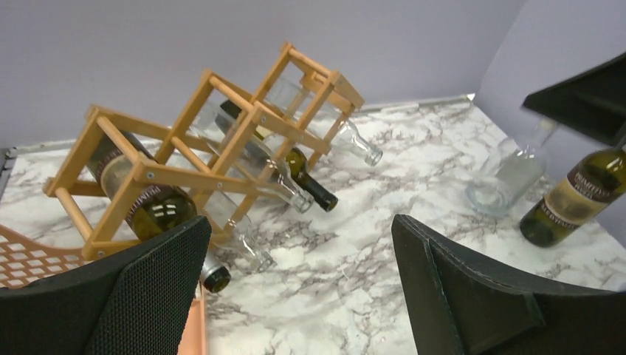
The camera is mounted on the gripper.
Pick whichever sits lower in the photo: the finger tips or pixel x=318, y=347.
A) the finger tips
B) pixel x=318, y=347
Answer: B
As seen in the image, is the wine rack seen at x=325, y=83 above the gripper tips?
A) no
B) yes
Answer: B
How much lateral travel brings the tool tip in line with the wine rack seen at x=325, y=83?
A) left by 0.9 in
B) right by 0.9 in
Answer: B
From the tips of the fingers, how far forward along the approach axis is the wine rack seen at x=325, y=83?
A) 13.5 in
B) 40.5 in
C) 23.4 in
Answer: A
